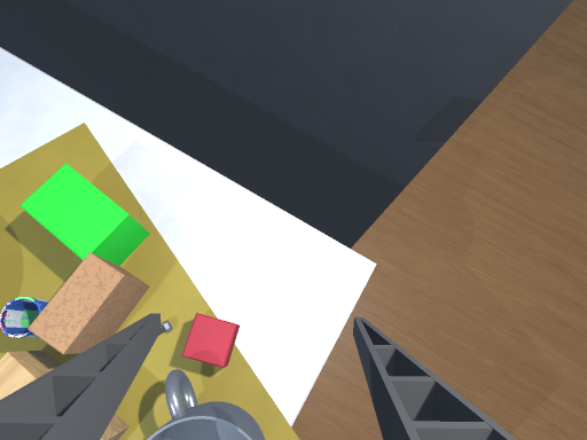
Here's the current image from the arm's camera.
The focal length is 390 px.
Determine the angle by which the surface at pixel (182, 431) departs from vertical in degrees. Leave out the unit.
90
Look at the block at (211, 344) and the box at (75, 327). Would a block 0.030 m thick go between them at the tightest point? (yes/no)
yes
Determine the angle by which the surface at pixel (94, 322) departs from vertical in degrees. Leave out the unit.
1
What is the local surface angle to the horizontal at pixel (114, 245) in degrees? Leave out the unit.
90
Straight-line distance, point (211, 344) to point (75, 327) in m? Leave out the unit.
0.102
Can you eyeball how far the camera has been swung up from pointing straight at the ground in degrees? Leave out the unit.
17
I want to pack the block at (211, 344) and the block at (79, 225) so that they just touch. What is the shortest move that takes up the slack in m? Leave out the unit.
0.091
